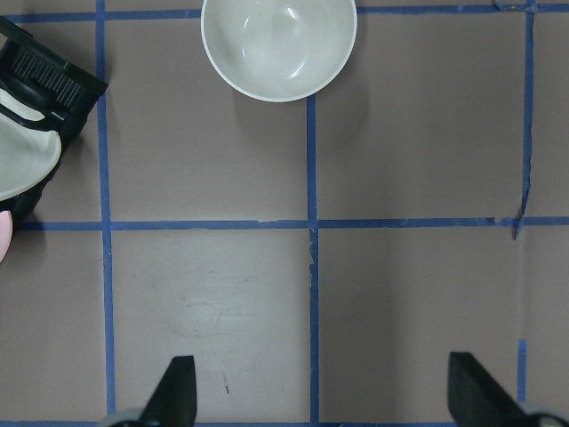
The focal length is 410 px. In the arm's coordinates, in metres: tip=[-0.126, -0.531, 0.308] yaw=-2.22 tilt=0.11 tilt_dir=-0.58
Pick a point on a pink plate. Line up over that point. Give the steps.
Pink plate: pixel (4, 215)
Going straight down, the gripper lands at: (302, 263)
Offset right in the picture ≈ -0.323 m
Offset up in the picture ≈ 0.063 m
Picture right, in the arm's axes = (cos(yaw), sin(yaw)) = (cos(-2.22), sin(-2.22)) = (-0.605, -0.797)
Picture up, in the arm's axes = (-sin(yaw), cos(yaw)) = (0.797, -0.605)
Move = offset right · picture right + offset up · picture up = -0.323 · (-0.605, -0.797) + 0.063 · (0.797, -0.605) = (0.246, 0.219) m
Goal = tip + move = (-0.126, -0.531) + (0.246, 0.219) = (0.120, -0.312) m
Distance to move = √(0.246² + 0.219²) = 0.329 m
Lined up already (within 0.02 m)? 0.329 ≥ 0.02, so no
